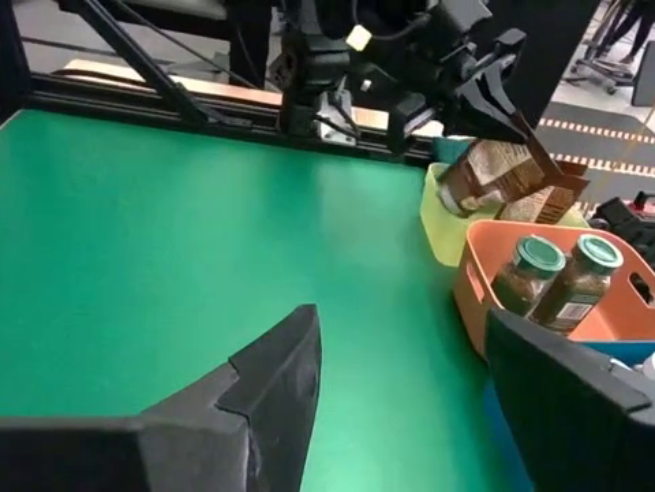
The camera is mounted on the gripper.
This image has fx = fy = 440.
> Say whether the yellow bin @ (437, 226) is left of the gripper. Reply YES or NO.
NO
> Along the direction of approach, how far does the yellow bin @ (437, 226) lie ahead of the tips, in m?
Roughly 0.399 m.
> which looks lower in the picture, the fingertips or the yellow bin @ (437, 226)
The fingertips are lower in the picture.
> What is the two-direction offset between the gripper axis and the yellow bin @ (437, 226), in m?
It's 0.074 m to the right and 0.101 m down.
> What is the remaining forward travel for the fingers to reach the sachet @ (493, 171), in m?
Approx. 0.358 m.
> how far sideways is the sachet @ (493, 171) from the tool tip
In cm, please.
About 12.1 cm to the right, I think.
